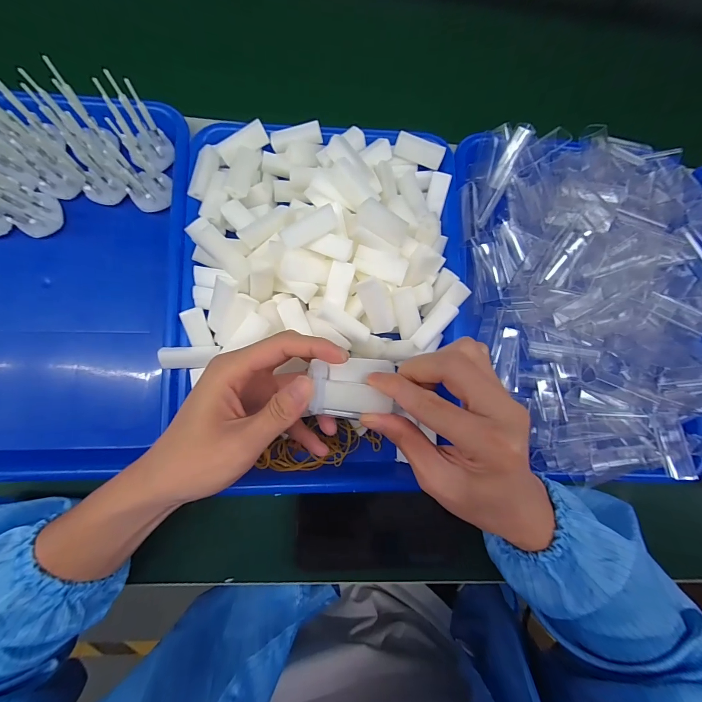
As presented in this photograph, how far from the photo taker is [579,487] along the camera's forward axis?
29.2 cm

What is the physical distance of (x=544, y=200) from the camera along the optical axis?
0.309 meters

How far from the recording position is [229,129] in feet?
0.991

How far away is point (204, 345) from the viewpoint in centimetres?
28.8

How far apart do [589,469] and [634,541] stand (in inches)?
2.51

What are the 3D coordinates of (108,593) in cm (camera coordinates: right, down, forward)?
(-18.3, 18.3, 25.2)

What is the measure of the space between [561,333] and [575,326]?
0.46 inches

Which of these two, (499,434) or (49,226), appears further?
(49,226)

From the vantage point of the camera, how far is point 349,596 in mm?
402

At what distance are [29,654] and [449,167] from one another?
1.647ft

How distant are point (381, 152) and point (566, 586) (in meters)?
0.370

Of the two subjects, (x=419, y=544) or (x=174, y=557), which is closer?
(x=174, y=557)

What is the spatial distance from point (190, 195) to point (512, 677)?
0.478m

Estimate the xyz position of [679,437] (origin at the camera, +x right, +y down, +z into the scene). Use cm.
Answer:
(27.5, 7.2, 27.9)

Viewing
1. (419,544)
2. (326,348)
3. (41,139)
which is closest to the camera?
(326,348)

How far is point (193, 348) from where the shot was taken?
28.3 centimetres

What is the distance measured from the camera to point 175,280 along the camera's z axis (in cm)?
28.7

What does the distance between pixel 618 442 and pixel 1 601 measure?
1.554 ft

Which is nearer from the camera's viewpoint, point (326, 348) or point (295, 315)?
point (326, 348)

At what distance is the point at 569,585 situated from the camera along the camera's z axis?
219 mm

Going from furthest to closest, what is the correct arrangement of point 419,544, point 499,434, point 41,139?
point 419,544
point 41,139
point 499,434

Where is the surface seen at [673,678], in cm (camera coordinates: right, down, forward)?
(23.3, 23.7, 24.1)

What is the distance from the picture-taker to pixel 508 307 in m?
0.309
